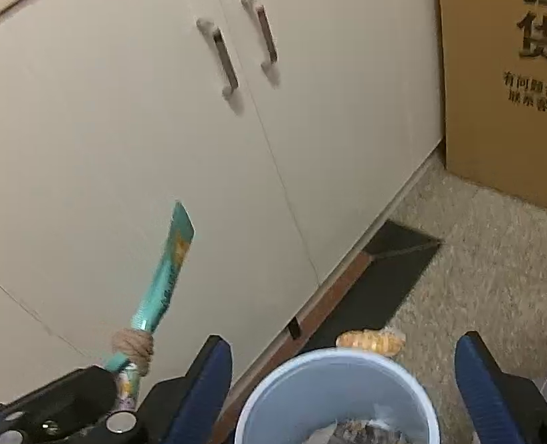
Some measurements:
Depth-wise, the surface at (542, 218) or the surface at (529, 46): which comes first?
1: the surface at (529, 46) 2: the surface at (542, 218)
1
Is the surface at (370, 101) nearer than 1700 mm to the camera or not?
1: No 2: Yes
2
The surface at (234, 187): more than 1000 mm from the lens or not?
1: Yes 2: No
2
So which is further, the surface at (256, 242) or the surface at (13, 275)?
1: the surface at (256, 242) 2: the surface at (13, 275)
1
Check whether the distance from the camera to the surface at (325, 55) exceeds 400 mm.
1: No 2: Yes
2
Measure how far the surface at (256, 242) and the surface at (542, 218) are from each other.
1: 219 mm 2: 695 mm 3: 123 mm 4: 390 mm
2
